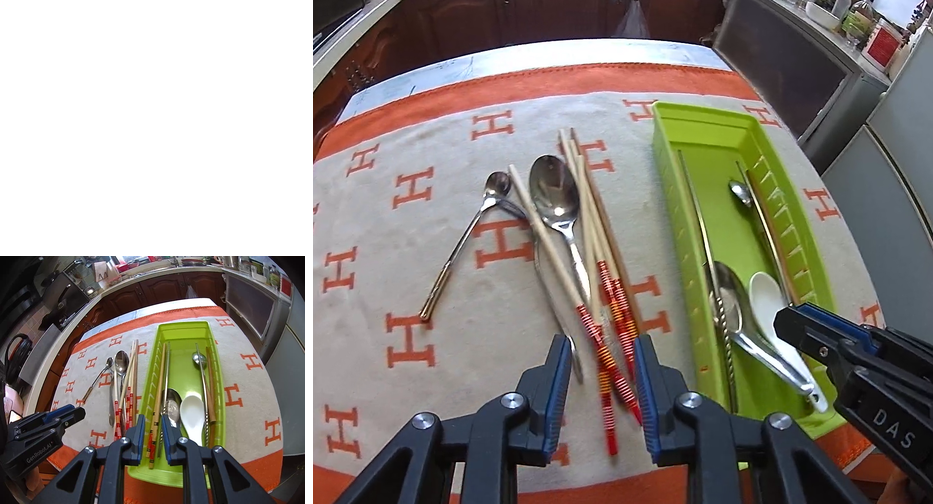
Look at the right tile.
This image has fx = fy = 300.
Input: Is the lime-green tray @ column 805, row 253 at less than 5 in from the camera? (yes/no)
Output: no
Input: Please report the distance between the lens and the orange-bordered beige cloth @ column 416, row 296. Answer in a sentence.
Output: In camera coordinates, the orange-bordered beige cloth @ column 416, row 296 has a depth of 7.6 in.
Input: quick q: the big spoon @ column 555, row 194 under 19 in from the cam? (yes/no)
Output: yes
